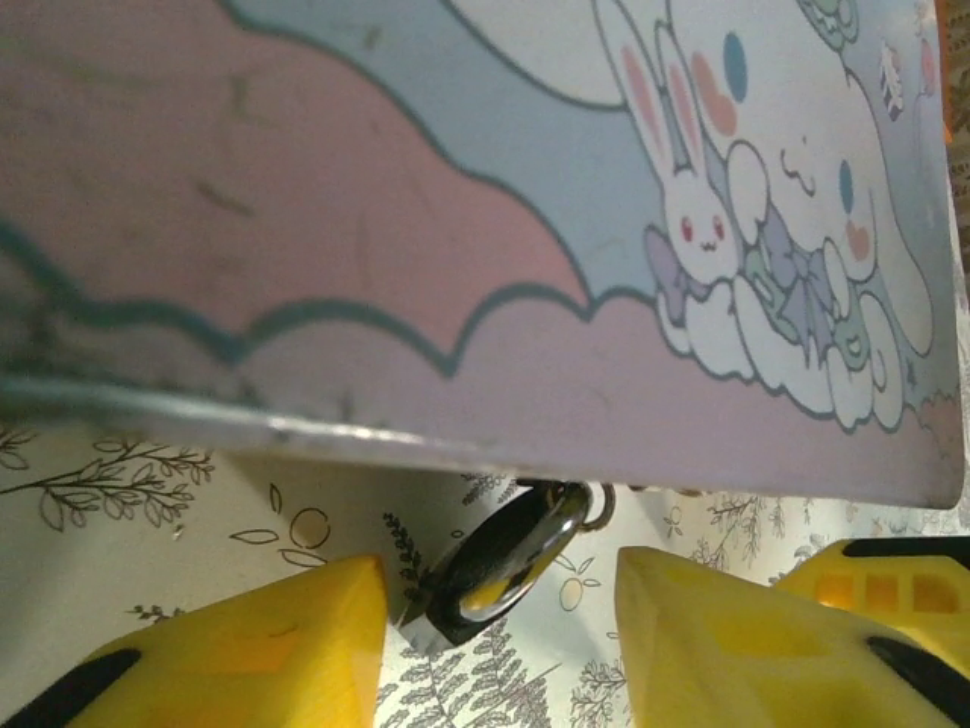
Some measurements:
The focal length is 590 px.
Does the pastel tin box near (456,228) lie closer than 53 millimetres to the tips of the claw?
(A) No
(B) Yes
(A)
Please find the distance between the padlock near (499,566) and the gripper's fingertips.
2 millimetres
